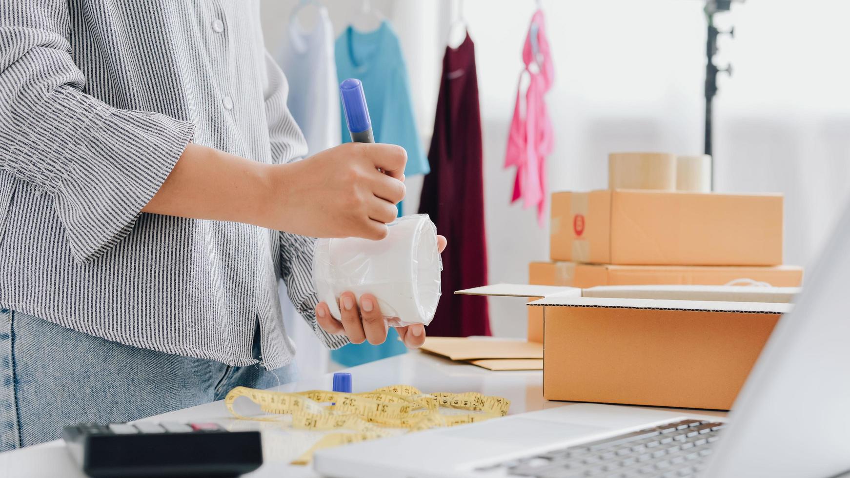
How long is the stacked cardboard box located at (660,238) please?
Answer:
0.37 m
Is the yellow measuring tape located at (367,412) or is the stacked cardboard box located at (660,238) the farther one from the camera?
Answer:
the stacked cardboard box
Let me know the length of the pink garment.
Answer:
0.44 m
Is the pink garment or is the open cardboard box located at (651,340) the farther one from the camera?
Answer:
the pink garment
